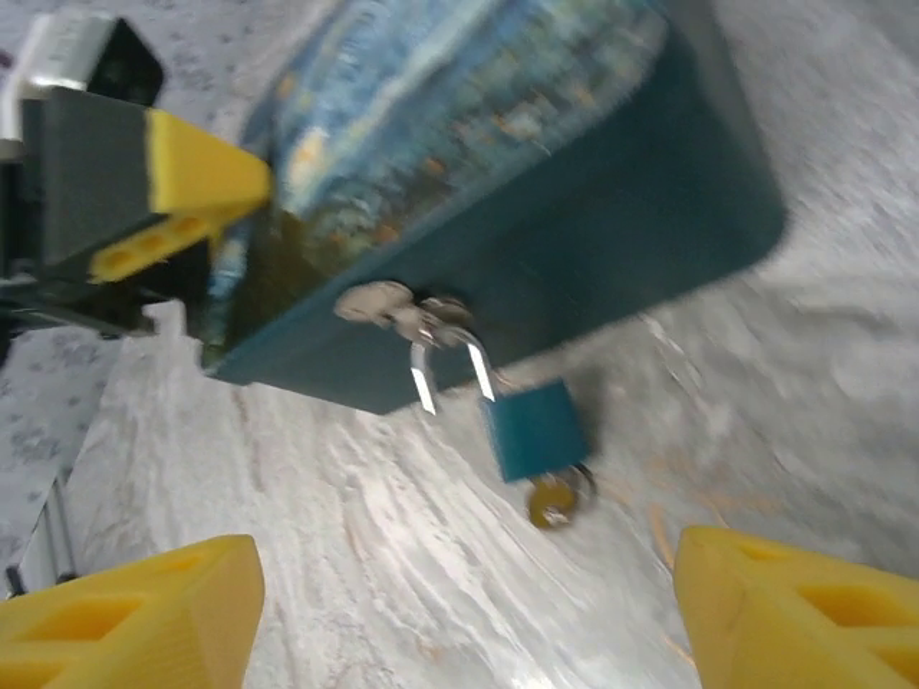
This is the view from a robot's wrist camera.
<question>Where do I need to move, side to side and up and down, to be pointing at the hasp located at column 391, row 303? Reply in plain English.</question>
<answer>Shift 19 mm left and 20 mm up.</answer>
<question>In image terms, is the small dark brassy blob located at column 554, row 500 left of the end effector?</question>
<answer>no</answer>
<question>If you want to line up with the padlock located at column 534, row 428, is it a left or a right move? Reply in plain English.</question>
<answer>Right, judging by the image.</answer>
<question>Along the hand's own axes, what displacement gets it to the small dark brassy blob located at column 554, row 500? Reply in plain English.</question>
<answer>Go 25 mm right, 36 mm down and 55 mm forward.</answer>
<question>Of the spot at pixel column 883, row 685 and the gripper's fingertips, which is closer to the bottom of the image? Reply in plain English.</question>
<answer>The spot at pixel column 883, row 685 is closer to the bottom edge than the gripper's fingertips.</answer>
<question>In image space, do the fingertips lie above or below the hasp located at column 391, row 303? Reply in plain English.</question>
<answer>The fingertips appear below the hasp located at column 391, row 303 in the frame.</answer>
